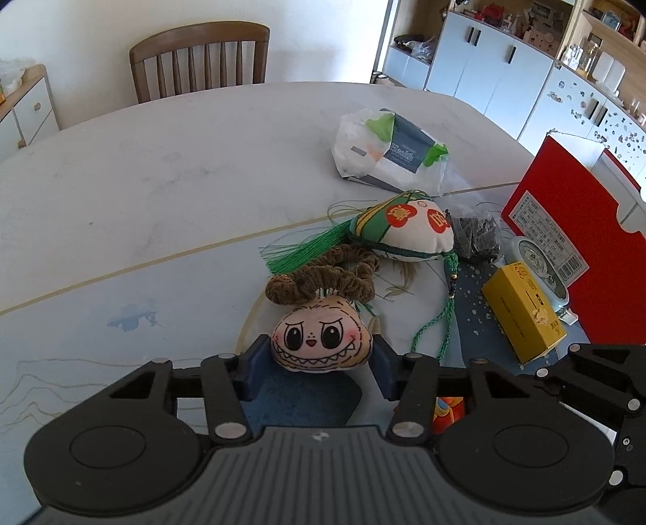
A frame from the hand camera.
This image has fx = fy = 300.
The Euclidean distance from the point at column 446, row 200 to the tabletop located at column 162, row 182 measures 27.1 centimeters.
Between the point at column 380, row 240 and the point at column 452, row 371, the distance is 11.3 centimeters.
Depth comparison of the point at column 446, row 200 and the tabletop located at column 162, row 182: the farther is the point at column 446, row 200.
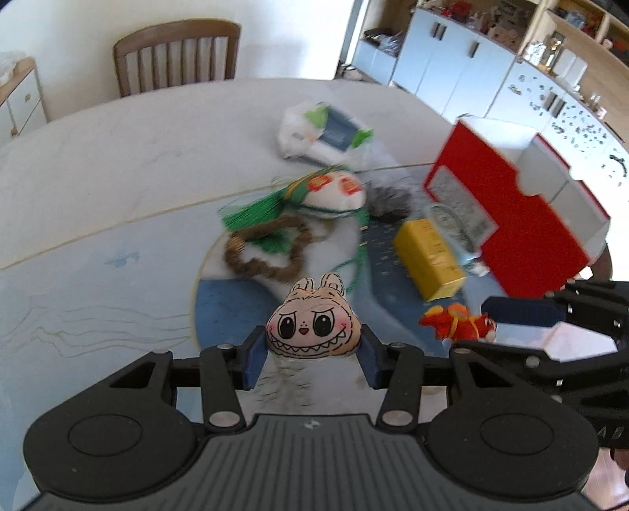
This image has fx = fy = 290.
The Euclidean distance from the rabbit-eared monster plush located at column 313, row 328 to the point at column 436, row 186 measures 27.3 centimeters.
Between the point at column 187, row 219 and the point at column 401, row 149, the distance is 31.3 centimeters.
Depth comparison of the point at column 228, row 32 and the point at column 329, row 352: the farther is the point at column 228, row 32.
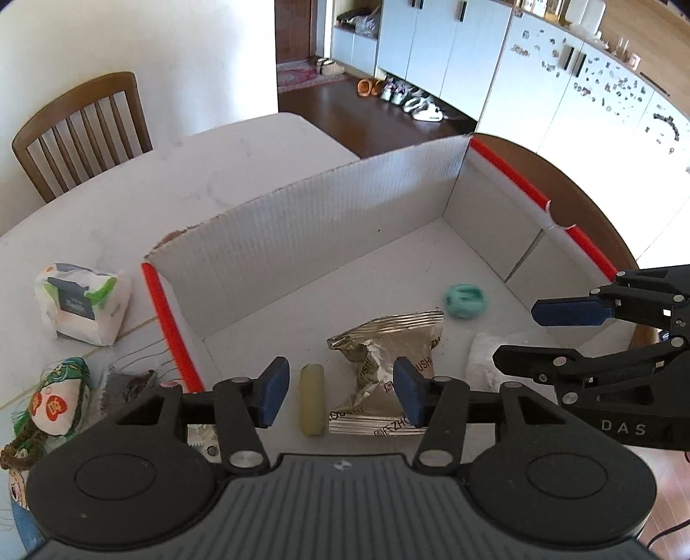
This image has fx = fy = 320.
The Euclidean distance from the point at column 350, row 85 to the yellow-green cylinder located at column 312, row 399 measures 264.9 centimeters.
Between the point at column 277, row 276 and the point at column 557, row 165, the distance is 176.4 centimeters.
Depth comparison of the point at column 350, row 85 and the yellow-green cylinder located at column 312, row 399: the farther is the point at column 350, row 85.
